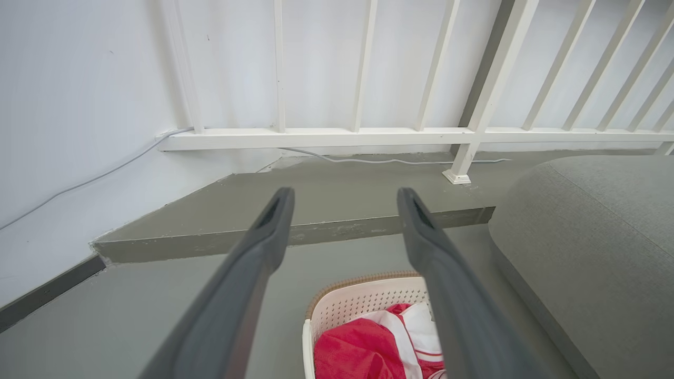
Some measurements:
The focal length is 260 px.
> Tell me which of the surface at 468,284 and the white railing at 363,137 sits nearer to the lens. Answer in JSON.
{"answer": "surface at 468,284"}
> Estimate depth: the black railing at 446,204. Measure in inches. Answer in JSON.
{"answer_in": null}
